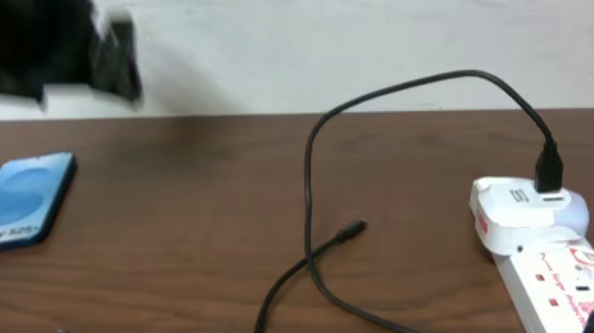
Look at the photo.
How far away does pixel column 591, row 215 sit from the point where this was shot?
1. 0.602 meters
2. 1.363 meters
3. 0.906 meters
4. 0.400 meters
4.
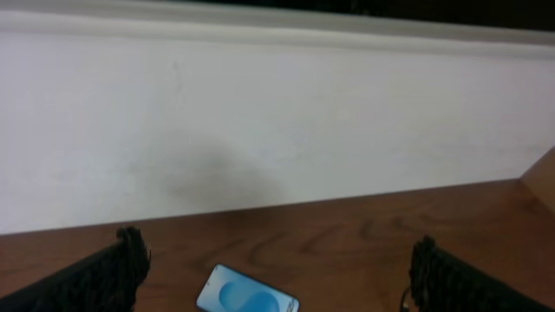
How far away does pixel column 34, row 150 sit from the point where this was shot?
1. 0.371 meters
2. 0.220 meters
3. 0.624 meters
1.
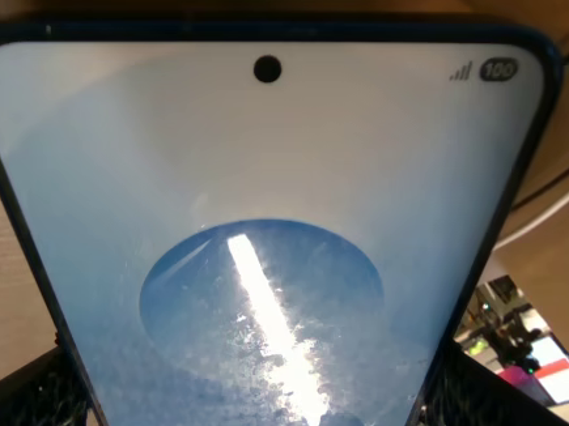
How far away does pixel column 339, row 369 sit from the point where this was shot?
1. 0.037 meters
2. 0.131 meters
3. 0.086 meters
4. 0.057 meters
3.
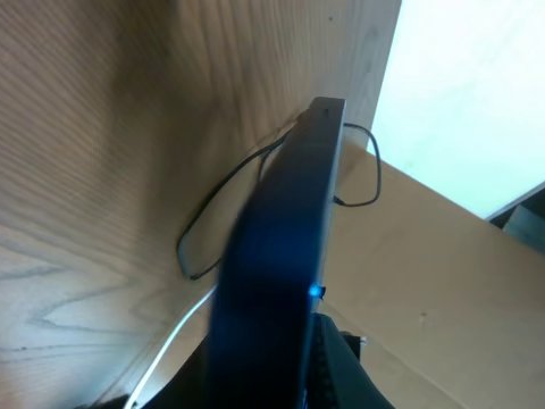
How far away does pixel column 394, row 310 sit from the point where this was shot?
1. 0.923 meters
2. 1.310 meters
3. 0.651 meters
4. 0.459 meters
1.
